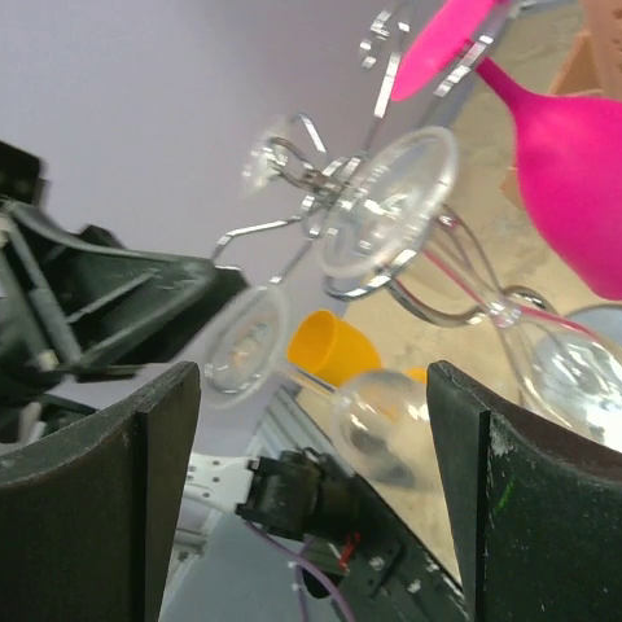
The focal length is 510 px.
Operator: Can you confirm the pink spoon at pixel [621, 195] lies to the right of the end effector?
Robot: yep
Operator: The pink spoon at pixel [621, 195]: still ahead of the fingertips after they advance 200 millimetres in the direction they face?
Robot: nope
